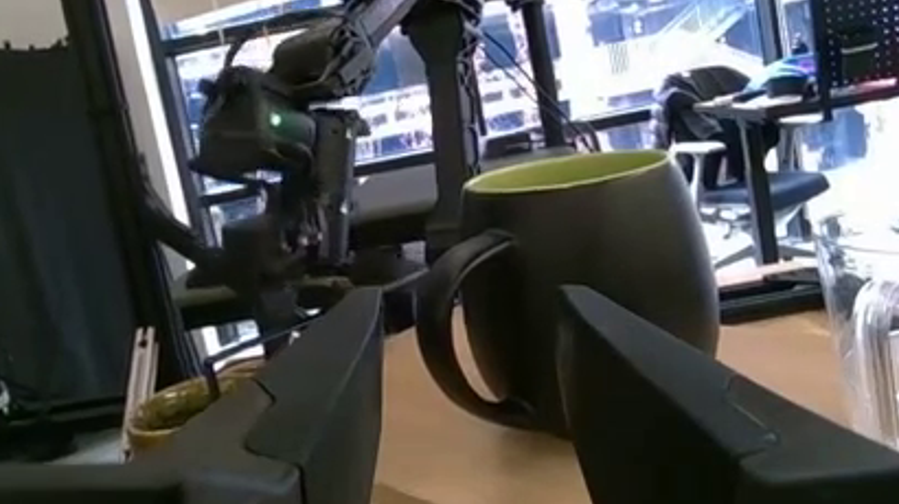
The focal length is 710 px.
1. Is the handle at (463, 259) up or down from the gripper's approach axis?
Shift down.
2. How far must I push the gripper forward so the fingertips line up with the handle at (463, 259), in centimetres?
Estimated 13.9 cm.
